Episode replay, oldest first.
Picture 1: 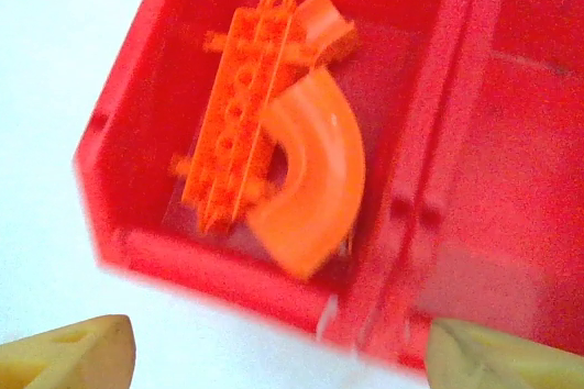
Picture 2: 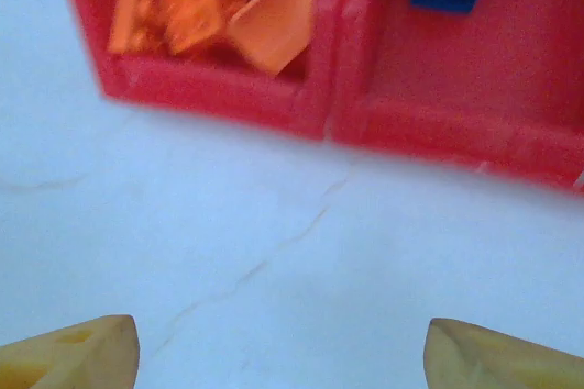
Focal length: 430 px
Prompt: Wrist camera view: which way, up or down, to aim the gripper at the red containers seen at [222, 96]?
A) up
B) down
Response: A

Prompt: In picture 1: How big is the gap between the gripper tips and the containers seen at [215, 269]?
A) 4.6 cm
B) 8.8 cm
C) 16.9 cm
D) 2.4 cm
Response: B

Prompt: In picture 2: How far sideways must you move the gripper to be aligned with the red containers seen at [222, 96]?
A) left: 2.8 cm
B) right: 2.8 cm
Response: A

